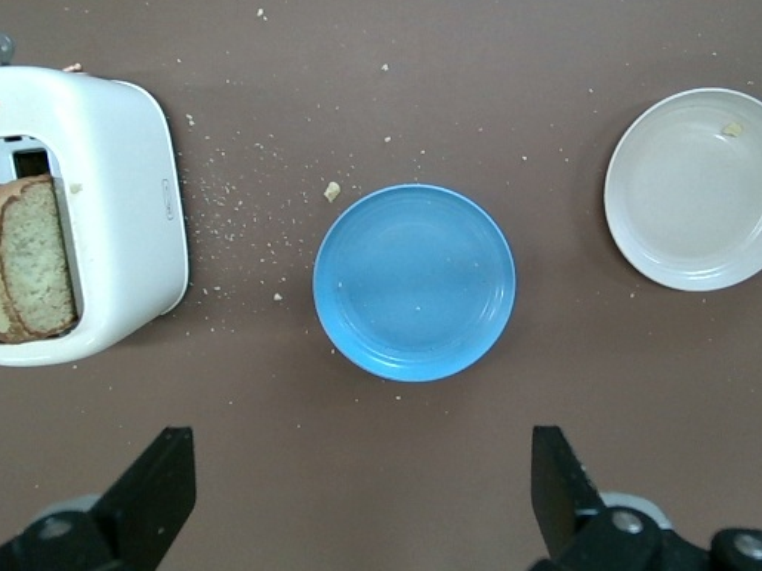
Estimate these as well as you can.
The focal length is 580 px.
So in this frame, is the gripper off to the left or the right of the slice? right
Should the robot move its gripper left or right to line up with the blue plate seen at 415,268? right
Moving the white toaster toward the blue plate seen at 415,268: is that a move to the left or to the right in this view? right
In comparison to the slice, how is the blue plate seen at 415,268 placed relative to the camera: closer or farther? farther
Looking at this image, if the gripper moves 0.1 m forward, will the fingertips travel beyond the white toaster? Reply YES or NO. NO
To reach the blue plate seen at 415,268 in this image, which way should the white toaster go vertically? down
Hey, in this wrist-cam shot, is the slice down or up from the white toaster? down
